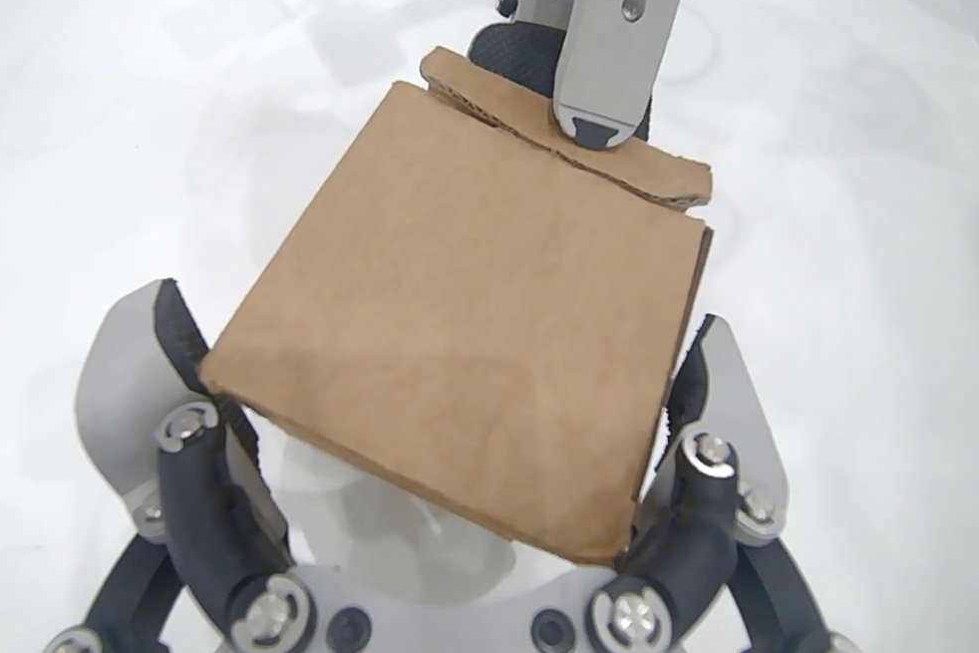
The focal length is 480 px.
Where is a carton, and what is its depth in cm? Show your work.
Pixel: (467, 332)
Edge pixels: (302, 215), (670, 380)
Size in pixels = sqrt((670 - 302)**2 + (380 - 215)**2) = 403 px
True size ~ 8.3 cm
Depth = focal length * true size / size in pixels = 480 * 8.3 / 403 = 9.9 cm
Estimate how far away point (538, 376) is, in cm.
9.1
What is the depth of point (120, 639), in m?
0.067
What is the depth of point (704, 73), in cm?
25.1
